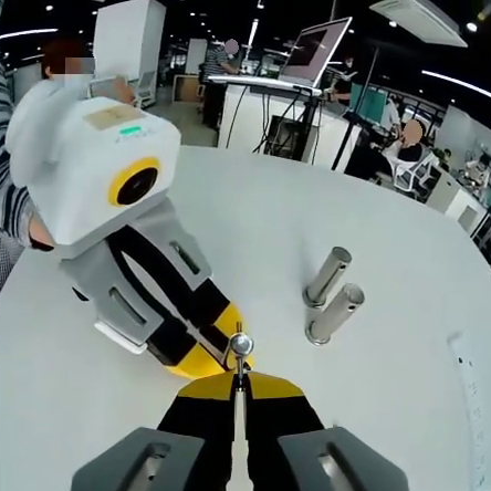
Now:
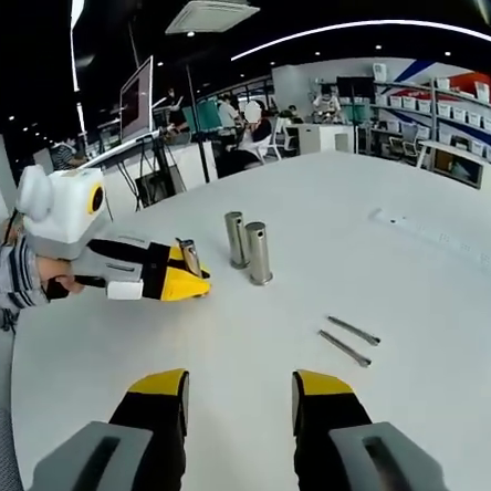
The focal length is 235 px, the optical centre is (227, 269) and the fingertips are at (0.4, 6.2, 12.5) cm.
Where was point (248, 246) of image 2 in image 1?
[332, 298]
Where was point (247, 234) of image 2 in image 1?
[339, 289]
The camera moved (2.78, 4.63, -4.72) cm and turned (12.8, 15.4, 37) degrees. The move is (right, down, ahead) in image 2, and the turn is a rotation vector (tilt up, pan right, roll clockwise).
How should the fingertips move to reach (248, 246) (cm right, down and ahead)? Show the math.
Same point in image 1: (332, 298)
Lens distortion: small
Without the rotation = (332, 298) rotated by (-12.8, -15.4, -37) degrees = (280, 298)
Disparity in y = 298 − 246 = 52 px
Pixels from centre = 298 − 269 = 29 px
Depth = (focal length × move down − pixels from centre × move ahead) ÷ disparity = (235 × 4.63 − 29 × (-4.72)) ÷ 52 = (1088.05 − (-136.88)) ÷ 52 = 1224.93 ÷ 52 = 23.6 cm
Right of the camera = (x − centre x) × depth ÷ focal length = (248 − 227) × 23.6 ÷ 235 = 2.1 cm
Down from the camera = (y − centre y) × depth ÷ focal length = (246 − 269) × 23.6 ÷ 235 = -2.3 cm
Offset = (right, down, depth) − fingertips = (2.1, -2.3, 23.6) − (0.4, 6.2, 12.5) = (1.7, -8.5, 11.1) cm
Is that point where the fingertips would close? no
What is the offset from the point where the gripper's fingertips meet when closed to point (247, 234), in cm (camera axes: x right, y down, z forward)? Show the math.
Same point in image 1: (339, 289)
Lens distortion: small
Without the rotation = (339, 289) rotated by (-12.8, -15.4, -37) degrees = (279, 288)
Disparity in y = 288 − 234 = 54 px
Pixels from centre = 288 − 269 = 19 px
Depth = (focal length × move down − pixels from centre × move ahead) ÷ disparity = (235 × 4.63 − 19 × (-4.72)) ÷ 54 = (1088.05 − (-89.68)) ÷ 54 = 1177.73 ÷ 54 = 21.8 cm
Right of the camera = (x − centre x) × depth ÷ focal length = (247 − 227) × 21.8 ÷ 235 = 1.9 cm
Down from the camera = (y − centre y) × depth ÷ focal length = (234 − 269) × 21.8 ÷ 235 = -3.2 cm
Offset = (right, down, depth) − fingertips = (1.9, -3.2, 21.8) − (0.4, 6.2, 12.5) = (1.5, -9.4, 9.3) cm
Is that point where the fingertips would close? no
